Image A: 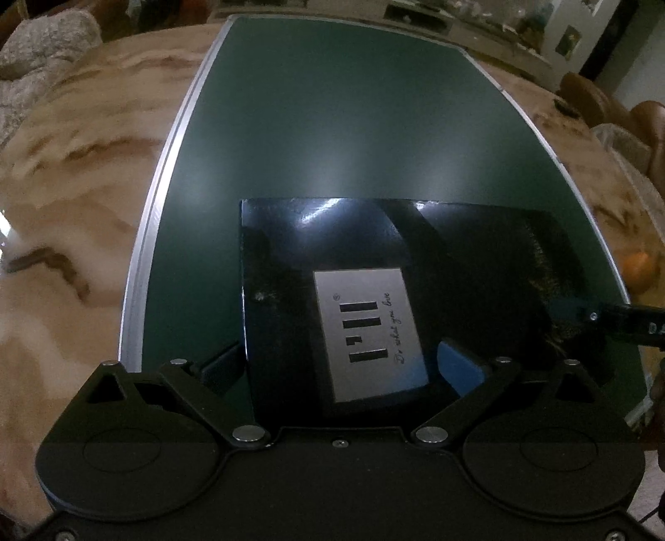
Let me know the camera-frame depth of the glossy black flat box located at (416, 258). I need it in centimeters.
approx. 16.2 centimetres

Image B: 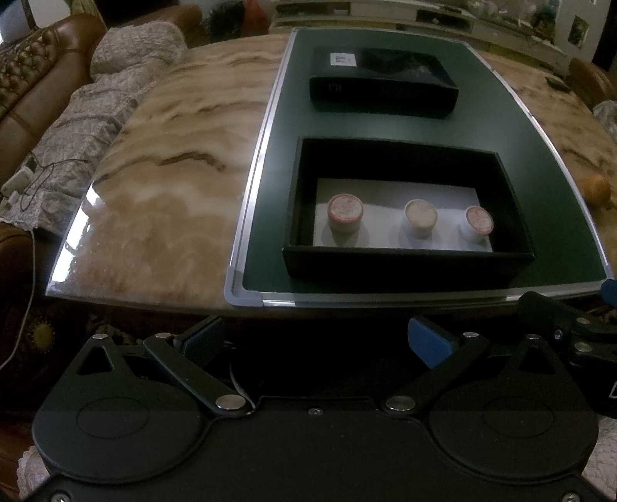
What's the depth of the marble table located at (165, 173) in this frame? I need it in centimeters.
approx. 40.1 centimetres

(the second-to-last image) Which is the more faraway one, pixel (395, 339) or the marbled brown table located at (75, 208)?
the marbled brown table located at (75, 208)

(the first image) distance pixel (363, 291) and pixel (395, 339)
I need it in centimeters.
approx. 2.7 centimetres

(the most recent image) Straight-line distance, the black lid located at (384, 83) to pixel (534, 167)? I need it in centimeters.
approx. 29.6 centimetres

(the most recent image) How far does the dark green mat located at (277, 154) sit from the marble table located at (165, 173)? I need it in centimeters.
approx. 18.4 centimetres

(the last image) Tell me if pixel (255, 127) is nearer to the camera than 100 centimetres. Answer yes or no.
yes

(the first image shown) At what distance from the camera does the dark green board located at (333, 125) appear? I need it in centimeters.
approx. 30.6 centimetres

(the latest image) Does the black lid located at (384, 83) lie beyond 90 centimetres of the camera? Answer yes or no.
no

